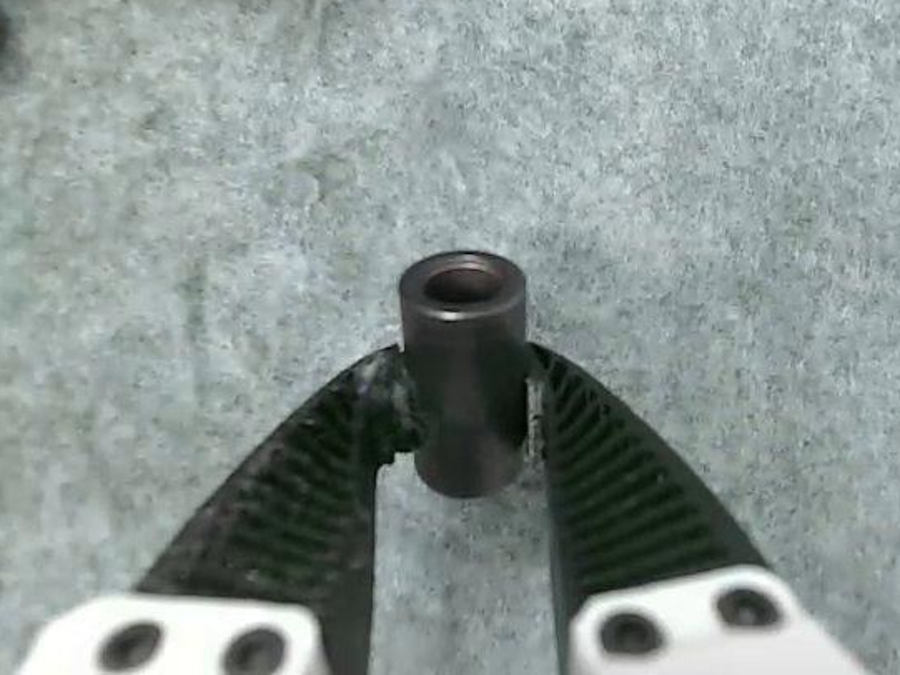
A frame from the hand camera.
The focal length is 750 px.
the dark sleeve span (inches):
1.7
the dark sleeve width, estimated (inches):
0.8
